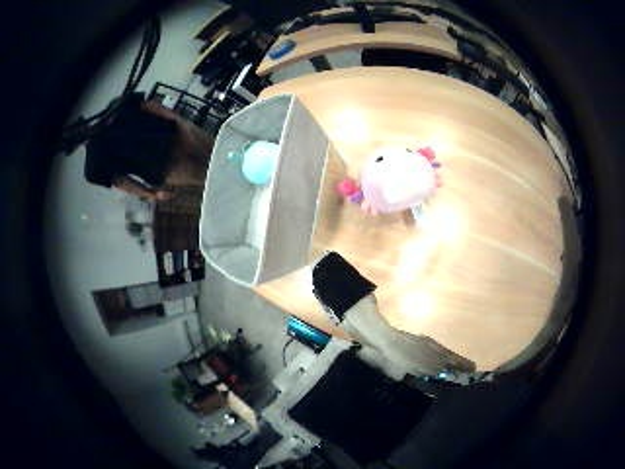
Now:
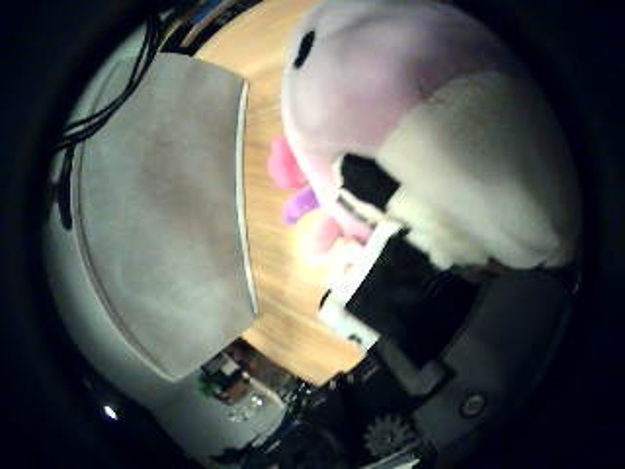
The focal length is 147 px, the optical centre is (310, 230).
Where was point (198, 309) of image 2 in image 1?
[294, 234]
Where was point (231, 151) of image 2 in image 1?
[321, 170]
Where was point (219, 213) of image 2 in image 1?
[313, 194]
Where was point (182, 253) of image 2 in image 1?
[301, 202]
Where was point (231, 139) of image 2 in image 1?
[322, 165]
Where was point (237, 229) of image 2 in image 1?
[315, 205]
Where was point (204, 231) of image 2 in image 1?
[308, 198]
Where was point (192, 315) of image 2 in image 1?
[291, 236]
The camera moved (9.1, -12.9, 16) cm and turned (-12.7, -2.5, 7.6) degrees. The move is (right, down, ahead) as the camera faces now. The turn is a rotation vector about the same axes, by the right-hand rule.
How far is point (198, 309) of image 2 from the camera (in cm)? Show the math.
In image 1: (294, 234)
Lens distortion: too large to triangulate
Depth by eye: about 11.2 cm
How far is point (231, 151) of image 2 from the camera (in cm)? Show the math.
In image 1: (321, 170)
Lens distortion: too large to triangulate
Depth by eye: about 12.0 cm
